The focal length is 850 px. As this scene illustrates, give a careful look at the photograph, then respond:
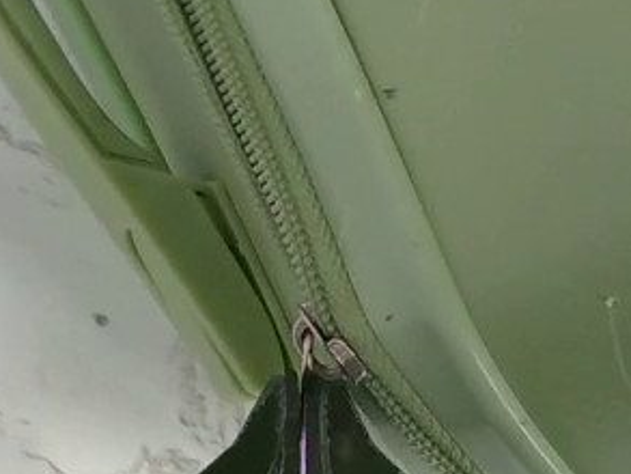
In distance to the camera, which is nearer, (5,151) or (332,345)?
(332,345)

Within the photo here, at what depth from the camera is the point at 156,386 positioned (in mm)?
233

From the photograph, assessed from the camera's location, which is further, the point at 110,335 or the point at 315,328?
the point at 110,335

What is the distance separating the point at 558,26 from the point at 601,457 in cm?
6.8

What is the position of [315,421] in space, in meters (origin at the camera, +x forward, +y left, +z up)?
(0.119, 0.000, -0.026)

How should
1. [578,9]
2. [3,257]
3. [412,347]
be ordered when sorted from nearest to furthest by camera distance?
[578,9] < [412,347] < [3,257]

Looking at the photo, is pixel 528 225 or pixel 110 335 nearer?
pixel 528 225

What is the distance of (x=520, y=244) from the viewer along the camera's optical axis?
12.6 cm

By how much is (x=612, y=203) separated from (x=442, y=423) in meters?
0.045

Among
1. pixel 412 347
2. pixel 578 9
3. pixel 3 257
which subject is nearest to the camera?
pixel 578 9

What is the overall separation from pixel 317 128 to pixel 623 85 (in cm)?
4.4

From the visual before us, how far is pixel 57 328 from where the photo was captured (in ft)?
0.748

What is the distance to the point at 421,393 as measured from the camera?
0.446 ft

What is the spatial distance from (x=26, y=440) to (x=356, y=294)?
4.93 inches

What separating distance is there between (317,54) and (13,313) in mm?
135

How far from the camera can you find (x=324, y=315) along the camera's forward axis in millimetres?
138

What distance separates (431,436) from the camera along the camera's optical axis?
0.453 feet

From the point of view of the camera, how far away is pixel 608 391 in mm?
129

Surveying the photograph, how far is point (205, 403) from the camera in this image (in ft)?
0.776

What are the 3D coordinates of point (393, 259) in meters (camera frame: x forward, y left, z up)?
(0.130, -0.012, -0.004)

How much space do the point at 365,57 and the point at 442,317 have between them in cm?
4.1

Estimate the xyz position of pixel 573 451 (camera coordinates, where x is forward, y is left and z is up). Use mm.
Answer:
(135, -42, -35)

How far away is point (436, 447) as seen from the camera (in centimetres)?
13.8
